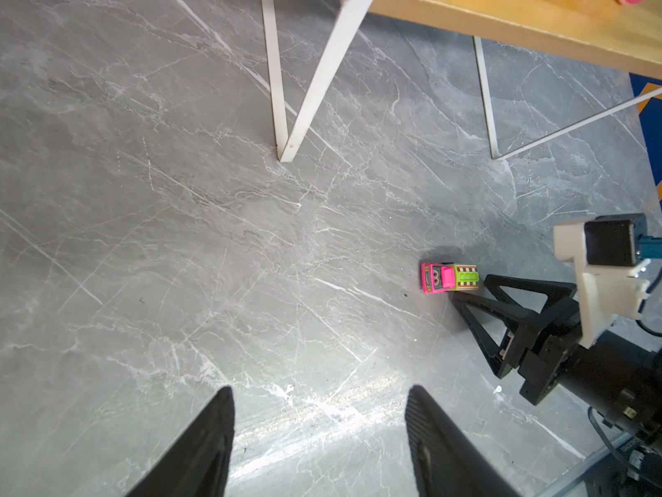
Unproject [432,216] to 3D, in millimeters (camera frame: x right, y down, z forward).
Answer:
(114, -35, 319)

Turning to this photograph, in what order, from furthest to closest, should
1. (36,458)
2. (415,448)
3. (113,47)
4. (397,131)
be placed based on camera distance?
1. (397,131)
2. (113,47)
3. (36,458)
4. (415,448)

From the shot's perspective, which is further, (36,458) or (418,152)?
(418,152)

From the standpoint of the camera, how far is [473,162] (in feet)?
1.16

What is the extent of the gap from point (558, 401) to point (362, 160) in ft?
1.24

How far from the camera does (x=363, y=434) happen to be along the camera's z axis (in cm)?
26.4

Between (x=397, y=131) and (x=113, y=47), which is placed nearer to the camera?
(x=113, y=47)

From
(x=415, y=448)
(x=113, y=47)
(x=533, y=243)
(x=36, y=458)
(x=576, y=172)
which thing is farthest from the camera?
(x=576, y=172)

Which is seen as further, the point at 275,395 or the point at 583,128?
the point at 583,128

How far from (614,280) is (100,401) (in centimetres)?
37.8

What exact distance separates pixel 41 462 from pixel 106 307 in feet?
0.32

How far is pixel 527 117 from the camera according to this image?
0.40 meters

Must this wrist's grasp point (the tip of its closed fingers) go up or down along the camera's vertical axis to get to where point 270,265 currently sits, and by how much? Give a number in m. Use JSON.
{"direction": "up", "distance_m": 0.036}

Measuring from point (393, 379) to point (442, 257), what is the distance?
13.6cm

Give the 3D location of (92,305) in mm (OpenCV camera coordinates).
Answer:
(-172, 38, 196)

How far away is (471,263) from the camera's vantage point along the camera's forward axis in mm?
334

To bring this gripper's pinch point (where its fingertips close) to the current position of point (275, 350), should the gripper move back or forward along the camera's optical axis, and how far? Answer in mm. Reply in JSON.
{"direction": "forward", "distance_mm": 146}

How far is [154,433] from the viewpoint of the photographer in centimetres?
20.4

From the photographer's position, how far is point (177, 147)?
22.7cm

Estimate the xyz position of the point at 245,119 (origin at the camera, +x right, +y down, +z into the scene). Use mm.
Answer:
(-78, -111, 250)

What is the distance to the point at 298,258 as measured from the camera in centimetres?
25.6

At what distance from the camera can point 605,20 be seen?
0.581 feet

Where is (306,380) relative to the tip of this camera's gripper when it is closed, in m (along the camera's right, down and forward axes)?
(-0.018, 0.060, 0.154)

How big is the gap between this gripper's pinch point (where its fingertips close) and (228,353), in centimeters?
15.8

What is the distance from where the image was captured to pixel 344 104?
291 mm

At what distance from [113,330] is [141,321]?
0.060 feet

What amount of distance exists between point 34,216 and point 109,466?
0.564 ft
